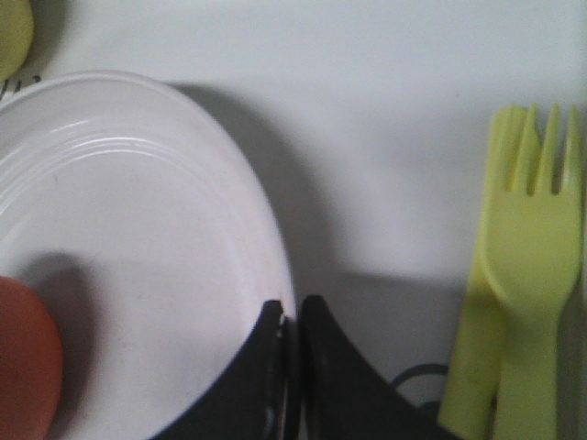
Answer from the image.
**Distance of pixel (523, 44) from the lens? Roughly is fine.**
Around 14 cm

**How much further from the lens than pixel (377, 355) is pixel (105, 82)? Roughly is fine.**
Around 3 cm

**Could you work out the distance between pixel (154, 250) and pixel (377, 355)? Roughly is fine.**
Around 8 cm

